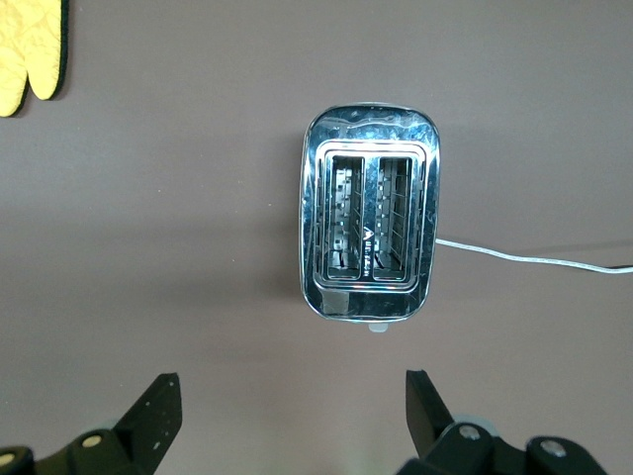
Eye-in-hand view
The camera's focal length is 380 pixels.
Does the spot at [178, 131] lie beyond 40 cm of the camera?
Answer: Yes.
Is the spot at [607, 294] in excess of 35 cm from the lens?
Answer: Yes.
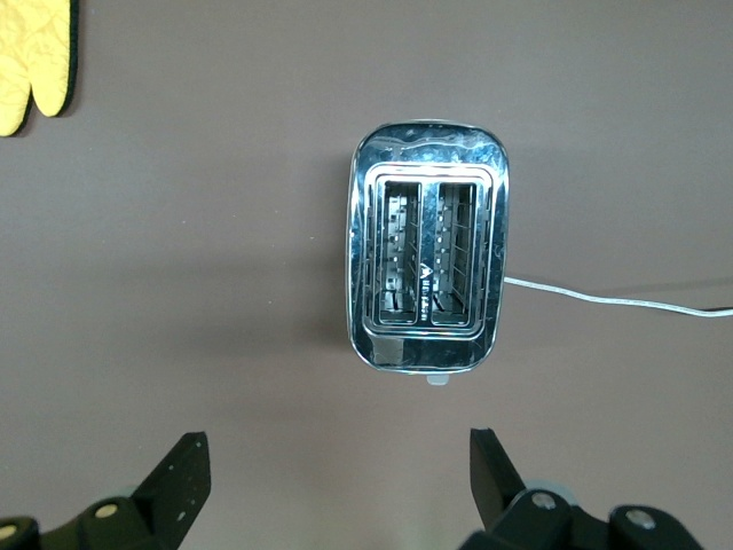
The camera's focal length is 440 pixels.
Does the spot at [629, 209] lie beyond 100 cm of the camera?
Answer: No.
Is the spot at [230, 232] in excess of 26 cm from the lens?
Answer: Yes.
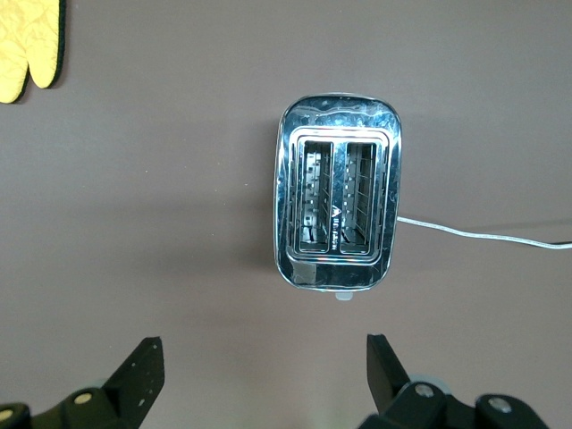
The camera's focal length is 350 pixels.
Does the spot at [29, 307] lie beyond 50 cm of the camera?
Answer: Yes.
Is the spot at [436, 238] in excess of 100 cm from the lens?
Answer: No.
